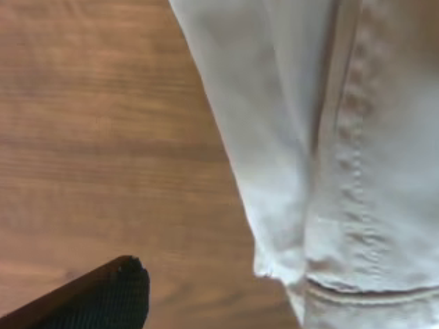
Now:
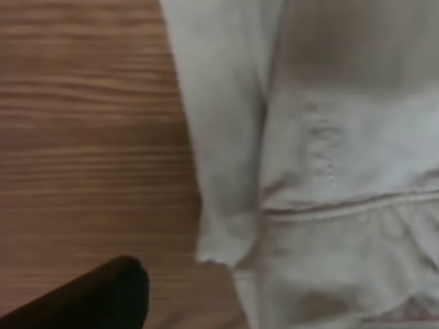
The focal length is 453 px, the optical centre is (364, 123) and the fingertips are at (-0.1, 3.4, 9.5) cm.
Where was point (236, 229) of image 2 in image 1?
[288, 262]
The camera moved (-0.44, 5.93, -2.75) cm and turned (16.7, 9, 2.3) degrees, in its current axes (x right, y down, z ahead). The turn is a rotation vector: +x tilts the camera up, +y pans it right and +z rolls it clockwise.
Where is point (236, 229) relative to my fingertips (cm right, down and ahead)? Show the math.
Same point in image 1: (288, 262)
Lens distortion: small
With the camera's turn undone = (288, 262) rotated by (-16.7, -9, -2.3) degrees = (203, 442)
Parallax in y = 442 − 229 = 213 px
Pixels from centre = 442 − 123 = 319 px
Depth = (focal length × move down − pixels from centre × move ahead) ÷ parallax = (453 × 5.93 − 319 × (-2.75)) ÷ 213 = (2686.29 − (-877.25)) ÷ 213 = 3563.54 ÷ 213 = 16.7 cm
Right of the camera = (x − centre x) × depth ÷ focal length = (236 − 364) × 16.7 ÷ 453 = -4.7 cm
Down from the camera = (y − centre y) × depth ÷ focal length = (229 − 123) × 16.7 ÷ 453 = 3.9 cm
From the fingertips = (right, down, depth) − fingertips = (-4.7, 3.9, 16.7) − (-0.1, 3.4, 9.5) = (-4.6, 0.5, 7.2) cm
Between the fingers? no
